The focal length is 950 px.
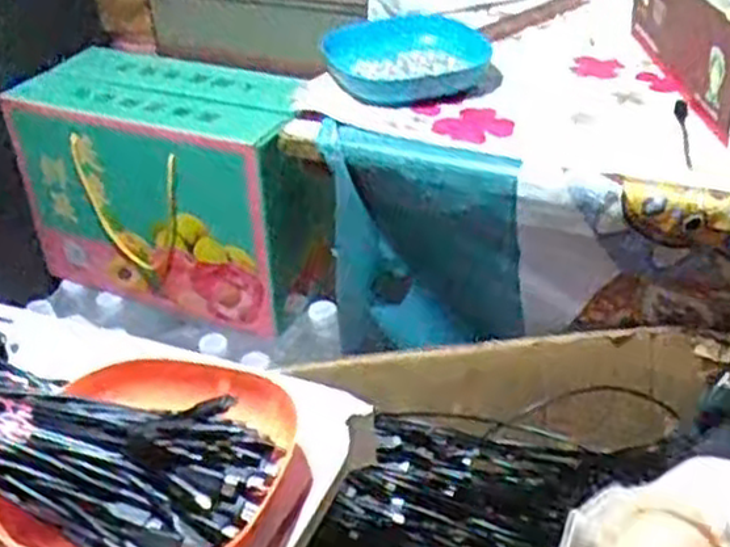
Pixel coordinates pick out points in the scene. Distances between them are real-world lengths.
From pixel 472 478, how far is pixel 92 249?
580mm

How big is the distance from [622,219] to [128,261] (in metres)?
0.580

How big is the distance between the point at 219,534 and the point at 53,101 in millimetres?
665

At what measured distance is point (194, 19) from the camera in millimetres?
1073

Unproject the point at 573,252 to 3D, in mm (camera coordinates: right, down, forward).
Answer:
(160, -16, 729)

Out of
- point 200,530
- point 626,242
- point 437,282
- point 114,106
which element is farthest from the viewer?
point 114,106

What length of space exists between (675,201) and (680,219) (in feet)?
0.050

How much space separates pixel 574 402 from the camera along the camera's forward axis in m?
0.758

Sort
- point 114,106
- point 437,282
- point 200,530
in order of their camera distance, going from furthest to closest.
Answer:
point 114,106 > point 437,282 > point 200,530

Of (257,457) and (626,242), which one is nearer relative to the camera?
(257,457)

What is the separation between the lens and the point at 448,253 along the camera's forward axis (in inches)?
30.66

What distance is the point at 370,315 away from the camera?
0.838 m

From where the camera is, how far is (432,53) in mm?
841

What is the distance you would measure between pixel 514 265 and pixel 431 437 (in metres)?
0.163

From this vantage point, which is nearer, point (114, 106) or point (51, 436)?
point (51, 436)

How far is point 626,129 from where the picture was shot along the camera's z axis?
739mm

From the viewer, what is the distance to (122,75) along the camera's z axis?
102.7 cm

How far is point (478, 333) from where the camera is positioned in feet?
2.699

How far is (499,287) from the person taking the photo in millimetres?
785

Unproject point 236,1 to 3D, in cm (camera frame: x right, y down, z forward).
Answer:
(-13.9, -29.6, 103.1)

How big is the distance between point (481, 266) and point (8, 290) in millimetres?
623

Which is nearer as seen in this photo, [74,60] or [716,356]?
[716,356]

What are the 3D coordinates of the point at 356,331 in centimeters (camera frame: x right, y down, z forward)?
(-0.8, 5.2, 84.9)
